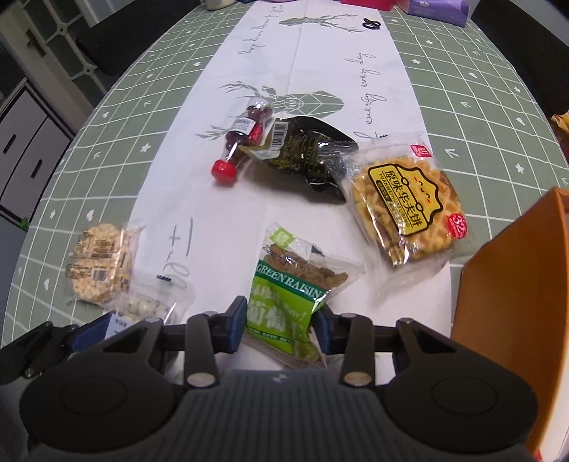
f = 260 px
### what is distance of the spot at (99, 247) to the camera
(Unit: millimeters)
roughly 204 millimeters

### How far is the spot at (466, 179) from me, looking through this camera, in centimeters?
roughly 19.9 centimeters

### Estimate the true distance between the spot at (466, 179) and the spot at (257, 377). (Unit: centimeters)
roughly 24.5 centimeters

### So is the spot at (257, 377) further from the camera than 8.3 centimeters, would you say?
no

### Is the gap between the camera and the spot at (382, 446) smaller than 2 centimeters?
no

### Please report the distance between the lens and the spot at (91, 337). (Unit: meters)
roughly 0.157 meters

